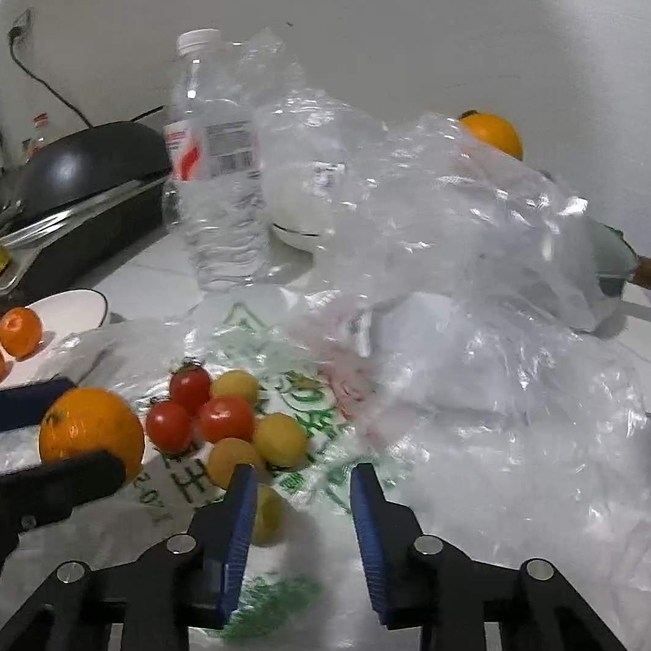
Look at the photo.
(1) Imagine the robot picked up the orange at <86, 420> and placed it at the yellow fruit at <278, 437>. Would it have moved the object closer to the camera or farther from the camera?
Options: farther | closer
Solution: farther
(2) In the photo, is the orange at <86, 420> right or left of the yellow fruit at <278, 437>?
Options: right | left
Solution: left
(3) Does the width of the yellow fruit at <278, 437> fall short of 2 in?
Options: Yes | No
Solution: Yes
